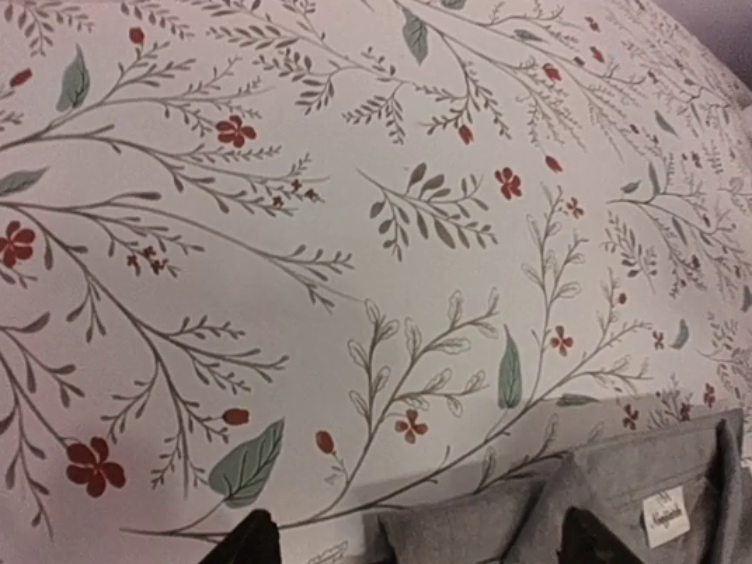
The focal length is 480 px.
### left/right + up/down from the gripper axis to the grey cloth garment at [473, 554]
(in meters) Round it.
0.02 meters right; 0.06 meters down

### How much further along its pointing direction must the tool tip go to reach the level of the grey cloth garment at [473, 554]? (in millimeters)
roughly 34 millimeters

